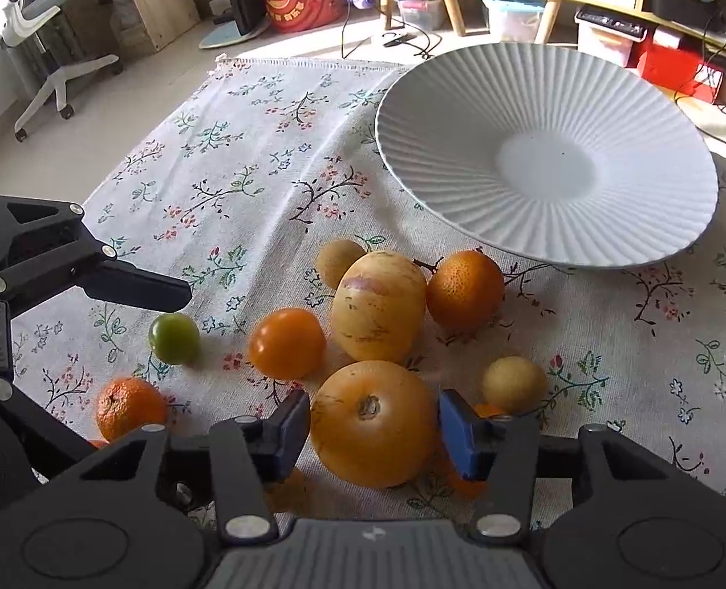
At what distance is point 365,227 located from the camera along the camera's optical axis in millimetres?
235

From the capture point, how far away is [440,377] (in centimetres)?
18.8

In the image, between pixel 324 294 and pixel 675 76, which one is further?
pixel 675 76

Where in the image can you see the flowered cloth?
(274,157)

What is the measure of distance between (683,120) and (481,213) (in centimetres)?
16.8

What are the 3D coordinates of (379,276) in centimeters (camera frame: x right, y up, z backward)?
(0.7, 0.7, -16.9)

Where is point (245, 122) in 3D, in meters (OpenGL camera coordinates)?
(-0.095, 0.140, -0.315)

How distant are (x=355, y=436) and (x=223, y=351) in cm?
9.7

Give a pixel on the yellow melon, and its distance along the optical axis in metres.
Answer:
[378, 307], 0.166 metres

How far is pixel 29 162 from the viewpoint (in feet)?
3.79

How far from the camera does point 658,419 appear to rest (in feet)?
0.50

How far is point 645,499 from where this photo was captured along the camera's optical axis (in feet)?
0.17

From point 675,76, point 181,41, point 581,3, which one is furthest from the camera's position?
point 181,41

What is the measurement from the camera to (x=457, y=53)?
0.27m

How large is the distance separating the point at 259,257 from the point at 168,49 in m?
1.65

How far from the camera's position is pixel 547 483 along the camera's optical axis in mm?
147

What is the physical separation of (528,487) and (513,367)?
0.10 m

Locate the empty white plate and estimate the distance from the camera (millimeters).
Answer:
[547, 106], 258 millimeters

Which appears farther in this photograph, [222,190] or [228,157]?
[228,157]

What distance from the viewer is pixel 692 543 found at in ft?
0.13
